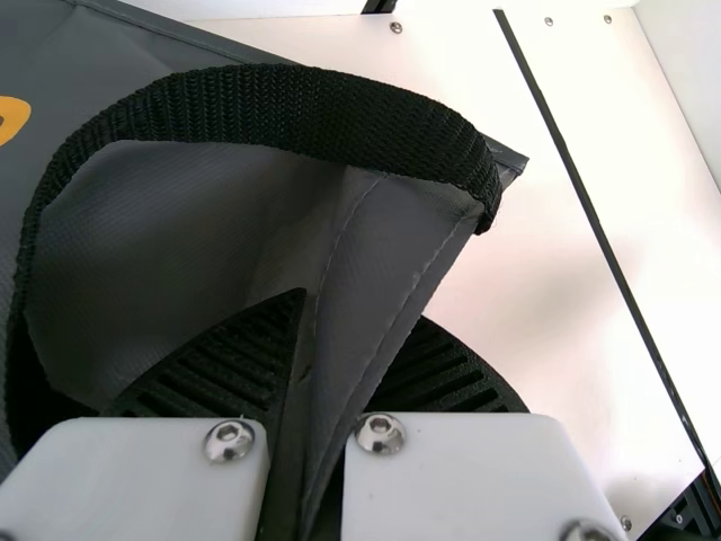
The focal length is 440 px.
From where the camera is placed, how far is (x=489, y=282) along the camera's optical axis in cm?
43.5

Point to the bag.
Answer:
(388, 254)

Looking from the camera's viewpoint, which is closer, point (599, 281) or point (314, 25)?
point (314, 25)

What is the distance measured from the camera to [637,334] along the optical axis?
1.641ft

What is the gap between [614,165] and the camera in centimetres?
56.4

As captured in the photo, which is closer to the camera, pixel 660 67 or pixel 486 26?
pixel 486 26

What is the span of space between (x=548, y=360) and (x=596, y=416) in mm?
81

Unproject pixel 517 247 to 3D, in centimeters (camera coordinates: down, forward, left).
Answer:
(-1.7, 46.1, -16.5)

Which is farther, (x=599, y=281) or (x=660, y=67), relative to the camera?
(x=660, y=67)

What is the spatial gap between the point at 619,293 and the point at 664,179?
8.51 inches

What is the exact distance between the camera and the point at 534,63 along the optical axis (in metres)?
0.549

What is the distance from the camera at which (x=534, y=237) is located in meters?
0.474

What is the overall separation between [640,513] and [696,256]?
34.6 centimetres

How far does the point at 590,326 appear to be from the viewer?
1.555 ft

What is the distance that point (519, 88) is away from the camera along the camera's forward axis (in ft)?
1.723

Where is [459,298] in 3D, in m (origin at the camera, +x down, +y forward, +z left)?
(0.033, 0.415, -0.093)

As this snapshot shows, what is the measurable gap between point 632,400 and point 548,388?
0.395 feet

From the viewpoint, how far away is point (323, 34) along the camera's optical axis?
16.91 inches
